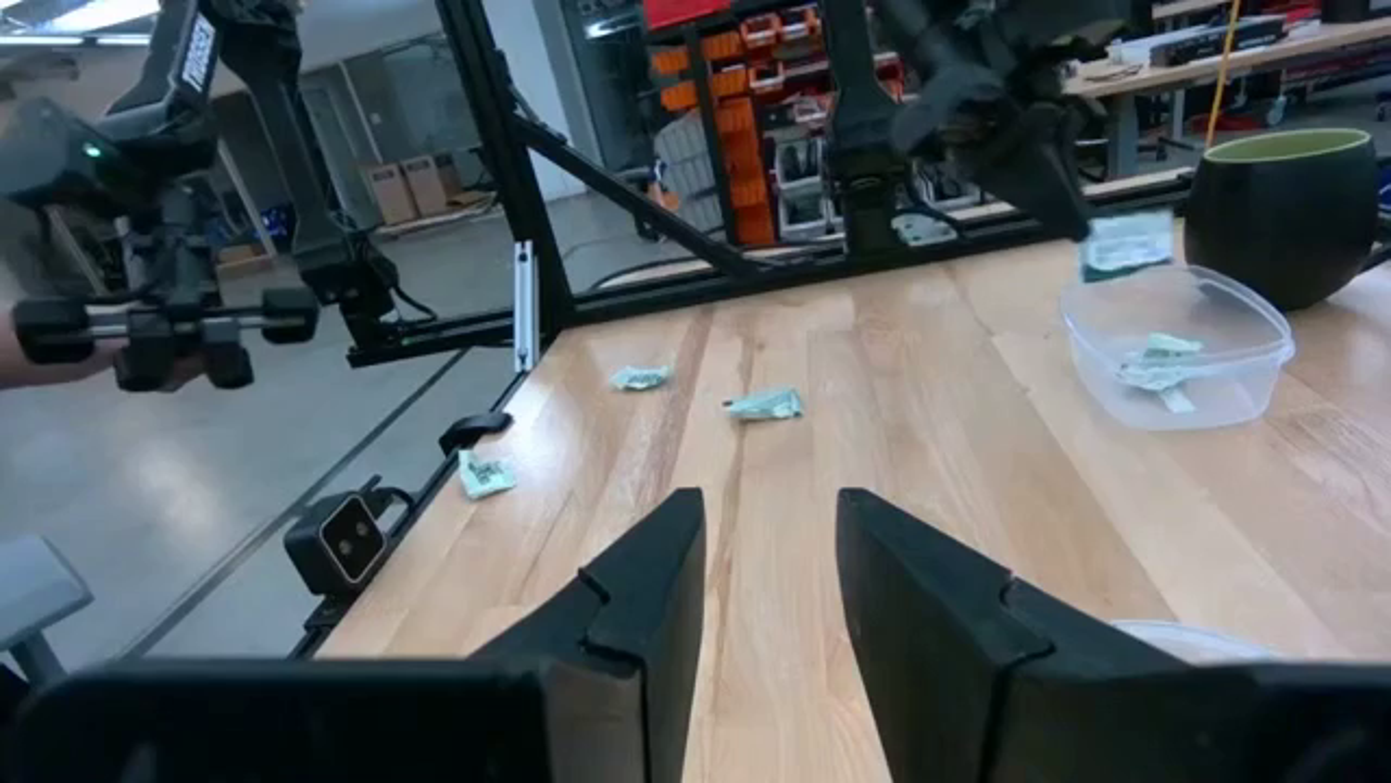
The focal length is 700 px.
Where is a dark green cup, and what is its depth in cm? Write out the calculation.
Pixel: (1283, 229)
Edges: (1274, 133), (1291, 310)
Apparent size = √((1291 − 1274)² + (310 − 133)²) = 178 px
True size ≈ 12.2 cm
Depth = focal length × true size ÷ apparent size = 700 × 12.2 ÷ 178 = 48.0 cm
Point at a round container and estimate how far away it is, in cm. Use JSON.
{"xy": [1185, 303], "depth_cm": 50.8}
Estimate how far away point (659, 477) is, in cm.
46.5
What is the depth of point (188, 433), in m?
3.276
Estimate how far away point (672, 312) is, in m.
0.769
